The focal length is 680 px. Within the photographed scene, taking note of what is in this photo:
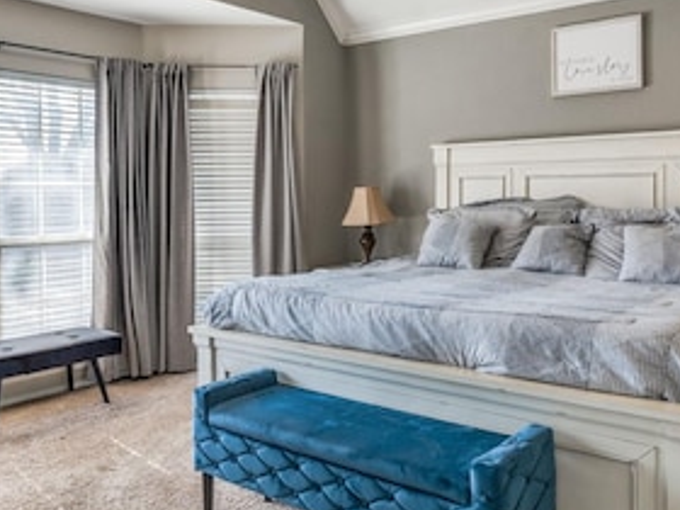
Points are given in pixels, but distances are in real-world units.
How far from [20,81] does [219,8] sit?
1339 mm

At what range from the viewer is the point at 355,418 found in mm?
2368

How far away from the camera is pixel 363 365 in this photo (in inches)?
104

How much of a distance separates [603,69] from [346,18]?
76.0 inches

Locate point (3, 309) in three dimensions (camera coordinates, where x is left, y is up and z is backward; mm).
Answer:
(2096, -330, -4140)

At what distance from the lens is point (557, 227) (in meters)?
3.72

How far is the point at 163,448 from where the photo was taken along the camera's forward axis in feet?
11.3

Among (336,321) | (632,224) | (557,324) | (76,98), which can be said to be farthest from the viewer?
(76,98)

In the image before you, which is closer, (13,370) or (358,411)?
(358,411)

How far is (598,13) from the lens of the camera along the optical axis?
4.14 m

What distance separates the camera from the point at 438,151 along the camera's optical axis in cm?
478

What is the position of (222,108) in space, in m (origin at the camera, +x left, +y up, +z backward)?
(0.87, 1.09, -4.85)

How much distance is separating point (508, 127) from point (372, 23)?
4.35 feet

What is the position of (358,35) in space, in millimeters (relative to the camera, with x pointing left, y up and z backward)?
(-133, 1711, -5130)

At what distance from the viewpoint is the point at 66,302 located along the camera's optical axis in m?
4.47

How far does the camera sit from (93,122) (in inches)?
175

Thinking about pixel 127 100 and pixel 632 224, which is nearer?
pixel 632 224

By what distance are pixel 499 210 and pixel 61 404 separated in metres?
2.88

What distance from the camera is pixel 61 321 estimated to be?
445 cm

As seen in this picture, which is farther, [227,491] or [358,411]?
[227,491]

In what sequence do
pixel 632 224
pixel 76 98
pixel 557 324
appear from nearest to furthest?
pixel 557 324 → pixel 632 224 → pixel 76 98

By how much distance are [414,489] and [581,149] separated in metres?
2.85

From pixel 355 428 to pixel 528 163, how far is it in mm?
2701
